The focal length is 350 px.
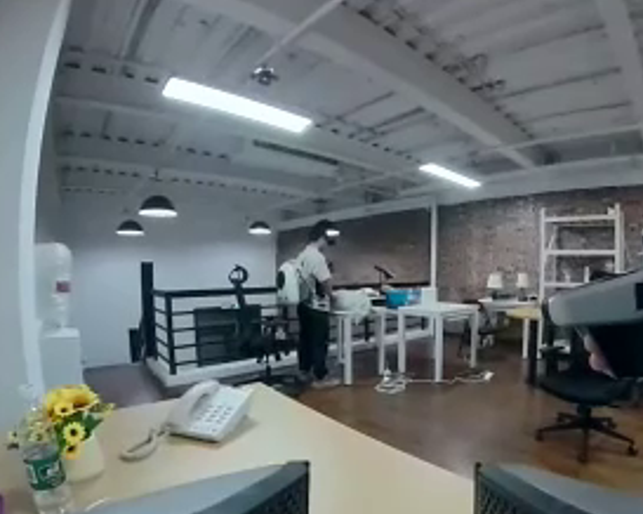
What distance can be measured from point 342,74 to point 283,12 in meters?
1.369

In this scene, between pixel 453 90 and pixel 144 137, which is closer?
pixel 453 90

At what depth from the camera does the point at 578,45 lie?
215.3cm

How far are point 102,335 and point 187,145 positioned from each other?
3.203 m

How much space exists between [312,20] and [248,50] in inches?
44.08

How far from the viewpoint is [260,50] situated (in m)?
2.804

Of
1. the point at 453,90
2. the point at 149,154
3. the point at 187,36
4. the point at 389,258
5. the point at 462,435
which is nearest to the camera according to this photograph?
the point at 462,435

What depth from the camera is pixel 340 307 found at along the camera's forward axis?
3641 mm

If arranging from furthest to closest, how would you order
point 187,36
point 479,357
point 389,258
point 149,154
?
point 389,258 → point 149,154 → point 479,357 → point 187,36

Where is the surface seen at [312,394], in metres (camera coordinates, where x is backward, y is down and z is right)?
(-3.162, 1.273, -0.112)

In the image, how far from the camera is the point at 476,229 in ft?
17.214

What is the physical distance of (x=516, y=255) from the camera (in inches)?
187.58

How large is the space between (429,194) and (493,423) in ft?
13.379

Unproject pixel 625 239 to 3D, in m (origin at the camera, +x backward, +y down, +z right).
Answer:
(-3.756, -0.358, 4.034)

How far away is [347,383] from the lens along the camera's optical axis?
3.470 meters

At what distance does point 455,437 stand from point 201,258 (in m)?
5.115

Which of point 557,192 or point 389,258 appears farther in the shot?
point 389,258

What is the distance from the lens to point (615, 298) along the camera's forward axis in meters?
0.186

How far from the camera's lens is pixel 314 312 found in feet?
11.294

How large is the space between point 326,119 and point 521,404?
3756 mm

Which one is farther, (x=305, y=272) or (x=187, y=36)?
(x=305, y=272)

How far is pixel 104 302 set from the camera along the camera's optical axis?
212.92 inches

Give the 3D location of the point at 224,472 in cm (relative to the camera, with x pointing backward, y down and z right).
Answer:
(-63.7, 42.3, -20.7)
